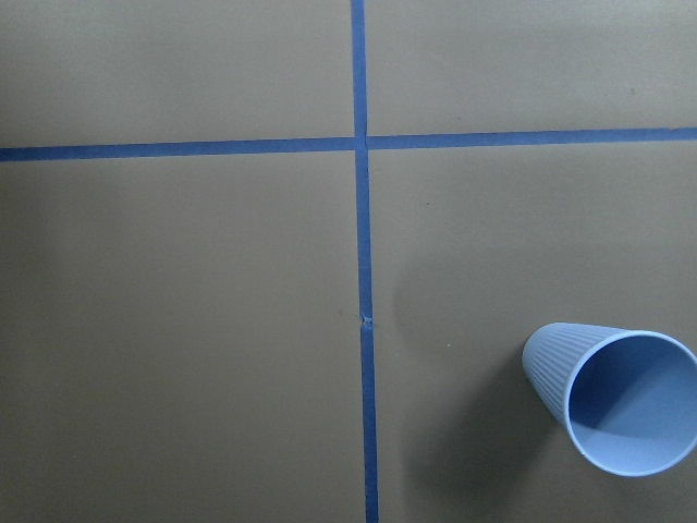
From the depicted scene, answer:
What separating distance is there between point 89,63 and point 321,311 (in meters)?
0.250

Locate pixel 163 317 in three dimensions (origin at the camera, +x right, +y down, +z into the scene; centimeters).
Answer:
(-13.8, 4.1, 37.9)

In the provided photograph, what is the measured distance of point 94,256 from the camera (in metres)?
0.377

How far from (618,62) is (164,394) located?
16.57 inches

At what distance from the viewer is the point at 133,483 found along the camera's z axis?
38.3 centimetres

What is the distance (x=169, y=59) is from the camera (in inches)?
14.65

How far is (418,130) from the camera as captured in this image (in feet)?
1.233

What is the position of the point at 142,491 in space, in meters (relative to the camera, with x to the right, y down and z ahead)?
(-0.157, 0.174, 0.384)

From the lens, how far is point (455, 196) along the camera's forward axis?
14.88 inches

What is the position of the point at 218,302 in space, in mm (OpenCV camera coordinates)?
(-98, 29, 379)

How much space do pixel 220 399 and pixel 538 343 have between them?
23.7 centimetres

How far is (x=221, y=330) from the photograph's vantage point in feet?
1.247

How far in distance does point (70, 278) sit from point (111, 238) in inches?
1.71

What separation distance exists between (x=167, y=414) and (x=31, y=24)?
1.006 ft

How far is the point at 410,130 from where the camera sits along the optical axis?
37.6cm

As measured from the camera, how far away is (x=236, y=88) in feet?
1.225

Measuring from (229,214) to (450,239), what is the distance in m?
0.166

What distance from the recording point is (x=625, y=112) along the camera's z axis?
377mm
